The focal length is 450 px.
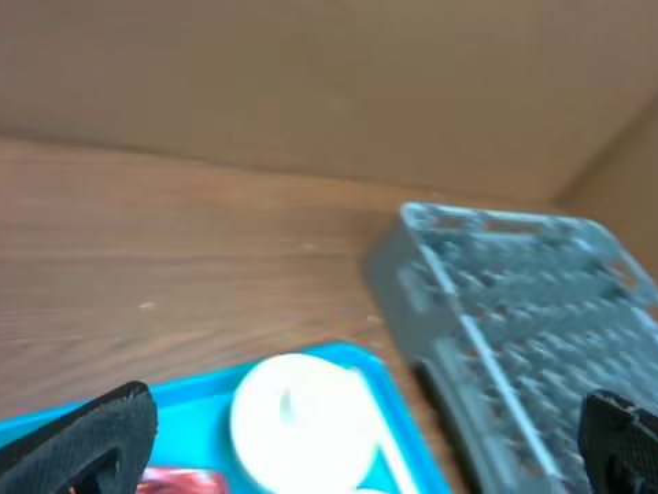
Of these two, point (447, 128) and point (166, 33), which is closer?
point (166, 33)

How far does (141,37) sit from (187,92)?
7.3 centimetres

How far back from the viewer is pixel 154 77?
49.4cm

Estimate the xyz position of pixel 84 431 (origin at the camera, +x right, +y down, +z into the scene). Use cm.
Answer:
(-4.0, 3.0, 7.6)

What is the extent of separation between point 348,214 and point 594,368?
0.393 meters

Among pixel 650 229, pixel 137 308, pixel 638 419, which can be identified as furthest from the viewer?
pixel 650 229

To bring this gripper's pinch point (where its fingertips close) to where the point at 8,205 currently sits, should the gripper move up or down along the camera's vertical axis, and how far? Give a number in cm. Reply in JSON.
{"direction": "up", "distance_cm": 7.3}

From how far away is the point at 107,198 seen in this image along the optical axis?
0.495 metres

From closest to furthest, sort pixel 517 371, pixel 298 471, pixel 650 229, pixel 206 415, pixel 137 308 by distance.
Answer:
pixel 298 471
pixel 206 415
pixel 137 308
pixel 517 371
pixel 650 229

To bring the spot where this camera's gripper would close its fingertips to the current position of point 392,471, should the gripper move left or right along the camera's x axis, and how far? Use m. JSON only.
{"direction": "right", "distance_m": 0.053}

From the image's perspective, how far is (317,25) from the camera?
1.630 feet

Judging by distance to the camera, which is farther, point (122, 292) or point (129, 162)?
point (129, 162)

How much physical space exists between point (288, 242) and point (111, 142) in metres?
0.235

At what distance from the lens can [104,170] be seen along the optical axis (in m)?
0.519

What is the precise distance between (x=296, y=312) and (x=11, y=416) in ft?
0.837

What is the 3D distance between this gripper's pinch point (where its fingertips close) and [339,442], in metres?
0.278

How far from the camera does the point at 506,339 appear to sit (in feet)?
1.770

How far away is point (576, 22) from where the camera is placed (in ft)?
1.955

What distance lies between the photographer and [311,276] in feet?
1.781

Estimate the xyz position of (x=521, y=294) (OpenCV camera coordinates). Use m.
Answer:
(0.281, 0.069, 0.625)

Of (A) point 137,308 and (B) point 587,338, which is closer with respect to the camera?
(A) point 137,308

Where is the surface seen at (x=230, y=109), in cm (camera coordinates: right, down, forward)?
(-11.7, -16.7, 55.2)

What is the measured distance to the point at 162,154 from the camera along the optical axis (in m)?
0.573

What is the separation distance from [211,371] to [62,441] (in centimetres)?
35.7

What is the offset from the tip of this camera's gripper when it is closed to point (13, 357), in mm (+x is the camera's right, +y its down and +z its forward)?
(-247, 50, 264)

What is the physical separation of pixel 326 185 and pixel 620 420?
2.025ft

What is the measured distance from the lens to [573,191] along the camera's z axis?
0.972 m
